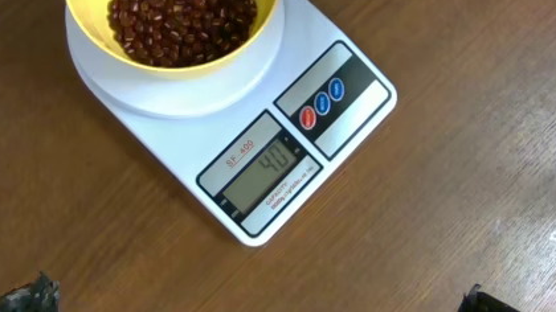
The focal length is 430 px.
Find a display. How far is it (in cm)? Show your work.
Position in the image: (273, 163)
Opposite edges: (233, 203), (287, 149)
Size in pixels = sqrt((287 - 233)^2 + (203 - 149)^2) = 76 px
True size: about 5.1 cm
Depth = focal length * true size / size in pixels = 430 * 5.1 / 76 = 28.9 cm
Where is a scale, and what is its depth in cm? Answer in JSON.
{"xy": [253, 130], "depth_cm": 28.7}
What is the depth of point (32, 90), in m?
0.304
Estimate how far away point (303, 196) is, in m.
0.289
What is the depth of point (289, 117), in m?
0.291
